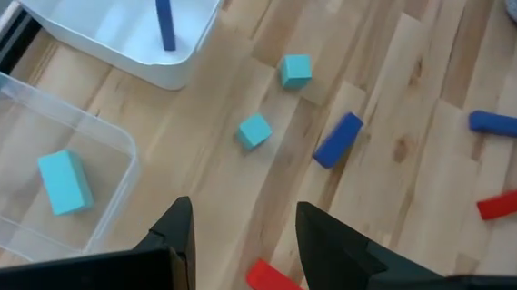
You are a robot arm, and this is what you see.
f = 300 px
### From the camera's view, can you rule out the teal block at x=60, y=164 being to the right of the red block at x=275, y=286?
yes

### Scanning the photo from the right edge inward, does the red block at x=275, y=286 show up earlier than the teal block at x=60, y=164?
yes

